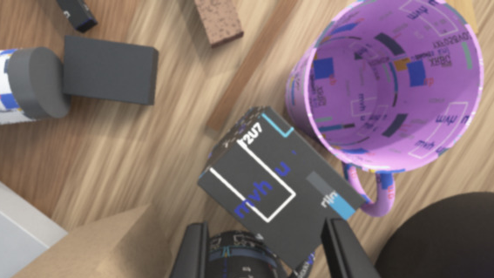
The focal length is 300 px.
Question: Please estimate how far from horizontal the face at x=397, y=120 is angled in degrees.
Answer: 86

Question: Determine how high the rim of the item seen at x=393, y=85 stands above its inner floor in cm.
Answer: 10.0

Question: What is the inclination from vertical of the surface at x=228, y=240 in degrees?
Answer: 5

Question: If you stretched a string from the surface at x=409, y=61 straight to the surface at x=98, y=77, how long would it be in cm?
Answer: 23.1

